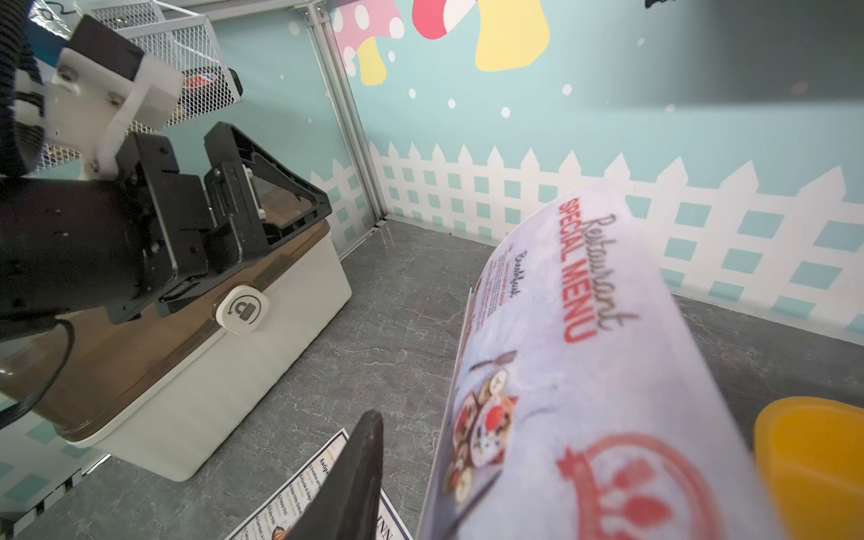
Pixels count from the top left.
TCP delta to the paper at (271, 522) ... Left: 15.7 centimeters; down: 27.1 centimeters; forward: 10.1 centimeters
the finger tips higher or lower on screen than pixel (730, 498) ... Higher
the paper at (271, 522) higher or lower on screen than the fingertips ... Lower
